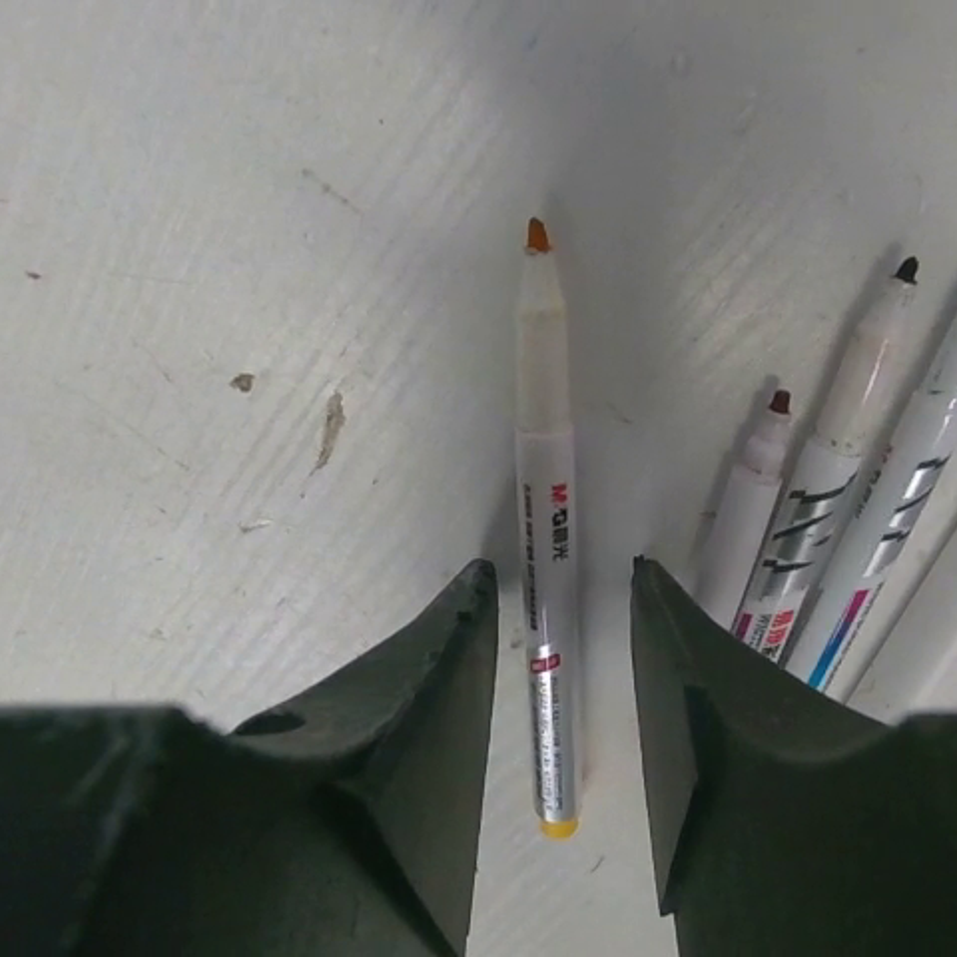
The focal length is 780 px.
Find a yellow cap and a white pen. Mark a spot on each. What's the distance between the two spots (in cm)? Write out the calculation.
Yellow cap: pixel (555, 828), depth: about 17.3 cm
White pen: pixel (936, 417), depth: about 12.8 cm
Difference across the image: about 10.9 cm
Depth difference = 17.3 - 12.8 = 4.5 cm
Straight-line distance = sqrt(difference across the image^2 + depth difference^2) = sqrt(10.9^2 + 4.5^2) = 11.8 cm
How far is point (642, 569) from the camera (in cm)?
13.8
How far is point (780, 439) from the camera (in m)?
0.14
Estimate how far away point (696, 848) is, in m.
0.07
